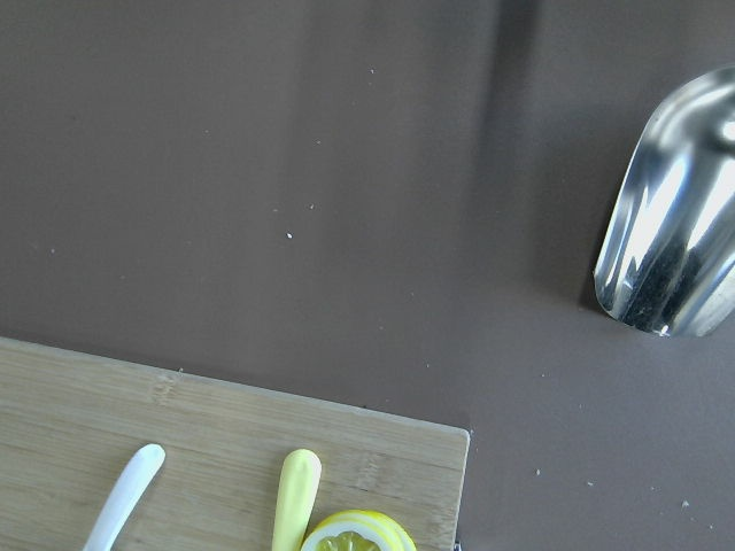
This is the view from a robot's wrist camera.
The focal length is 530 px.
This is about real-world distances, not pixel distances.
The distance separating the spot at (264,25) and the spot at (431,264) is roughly 7.7 in.
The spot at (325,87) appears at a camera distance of 13.6 in.
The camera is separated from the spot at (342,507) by 12.0 in.
